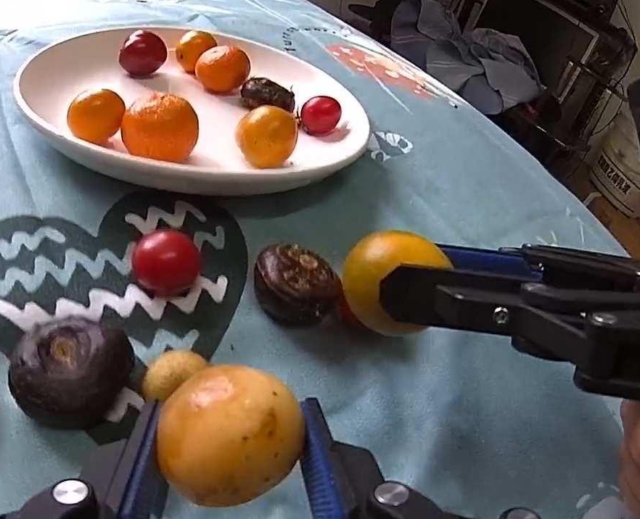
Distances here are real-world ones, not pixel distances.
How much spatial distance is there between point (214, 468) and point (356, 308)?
0.259 feet

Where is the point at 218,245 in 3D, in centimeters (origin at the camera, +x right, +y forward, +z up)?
(-5.2, 22.5, 0.8)

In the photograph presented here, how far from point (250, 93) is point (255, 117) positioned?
79 millimetres

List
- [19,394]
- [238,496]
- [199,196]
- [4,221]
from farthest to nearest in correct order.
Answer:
[199,196], [4,221], [19,394], [238,496]

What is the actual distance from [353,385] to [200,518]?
0.091 metres

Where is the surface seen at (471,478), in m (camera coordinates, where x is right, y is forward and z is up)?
(0.074, 0.179, -0.096)

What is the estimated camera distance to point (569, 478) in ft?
0.635

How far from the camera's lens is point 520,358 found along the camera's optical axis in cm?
23.4

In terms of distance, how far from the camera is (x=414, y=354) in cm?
21.9

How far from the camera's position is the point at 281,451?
9.5 cm

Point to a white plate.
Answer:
[56, 122]

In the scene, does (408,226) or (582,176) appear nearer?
(408,226)

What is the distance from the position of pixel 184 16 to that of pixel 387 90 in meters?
0.236

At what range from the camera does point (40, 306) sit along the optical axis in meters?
0.160

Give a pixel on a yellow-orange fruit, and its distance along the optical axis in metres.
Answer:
(230, 434), 0.091 metres

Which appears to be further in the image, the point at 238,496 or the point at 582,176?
the point at 582,176

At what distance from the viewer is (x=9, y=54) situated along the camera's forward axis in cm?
28.6

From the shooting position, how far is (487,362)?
0.225 meters

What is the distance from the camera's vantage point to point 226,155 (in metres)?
0.276
